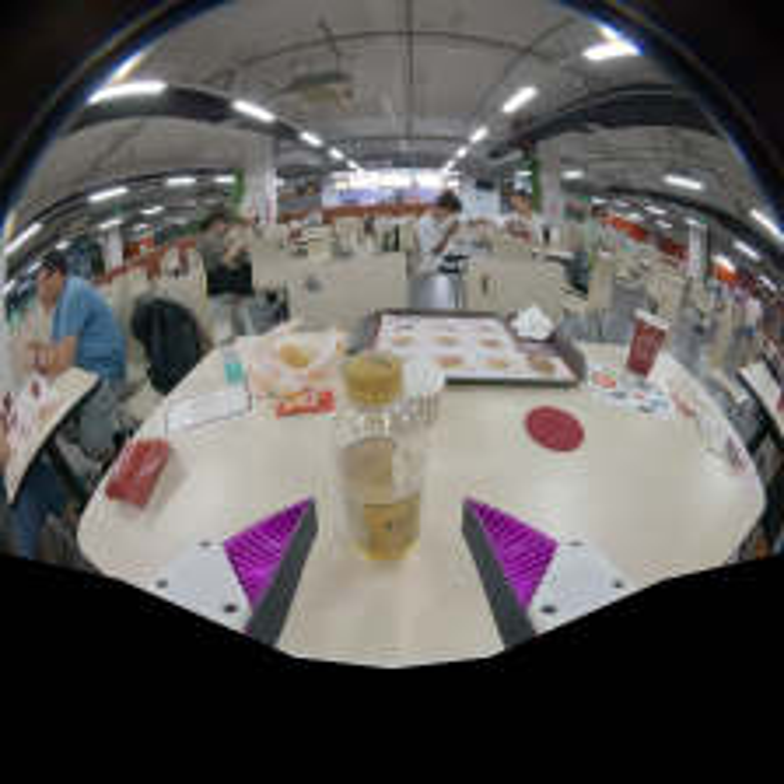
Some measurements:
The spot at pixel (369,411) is 0.154m above the table.
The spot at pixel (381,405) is 0.158m above the table.
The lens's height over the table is 0.258m.
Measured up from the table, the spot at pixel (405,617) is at 0.000m.
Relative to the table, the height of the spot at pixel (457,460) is 0.000m.
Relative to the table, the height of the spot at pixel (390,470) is 0.122m.
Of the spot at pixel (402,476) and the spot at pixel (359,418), the spot at pixel (359,418) is higher.
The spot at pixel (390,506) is 0.087m above the table.
